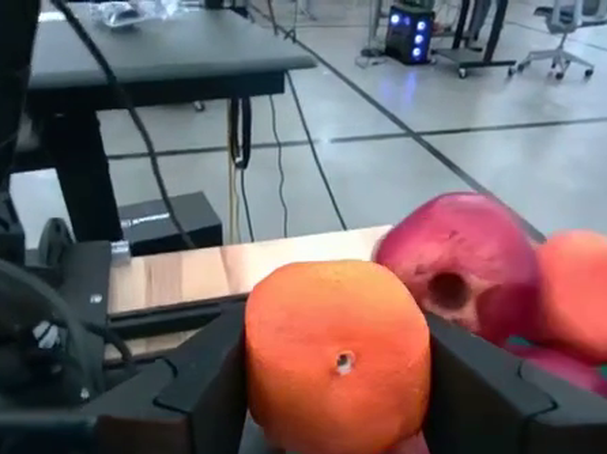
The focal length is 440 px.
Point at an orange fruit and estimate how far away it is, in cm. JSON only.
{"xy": [338, 337], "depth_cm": 7.8}
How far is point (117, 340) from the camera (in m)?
0.37
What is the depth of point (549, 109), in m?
3.49
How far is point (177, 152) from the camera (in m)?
2.64
